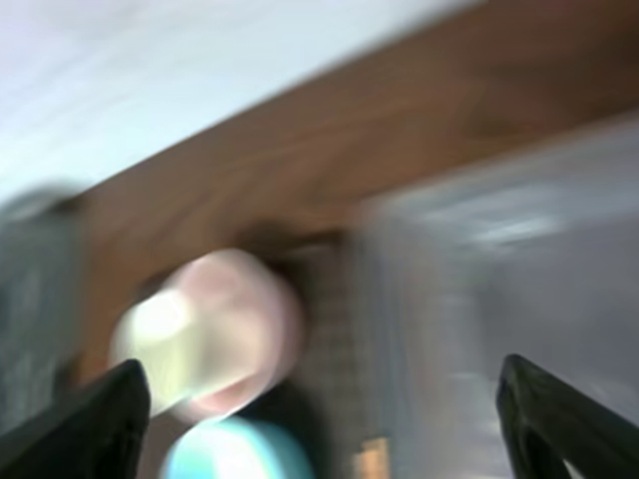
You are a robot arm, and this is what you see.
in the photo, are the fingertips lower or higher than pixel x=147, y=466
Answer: higher
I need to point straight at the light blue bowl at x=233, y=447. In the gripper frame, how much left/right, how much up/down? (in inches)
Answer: left by 2.3 in; down by 7.7 in
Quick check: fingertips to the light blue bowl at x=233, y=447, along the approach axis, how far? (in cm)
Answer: about 14.8 cm
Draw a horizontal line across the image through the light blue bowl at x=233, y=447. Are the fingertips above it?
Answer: yes
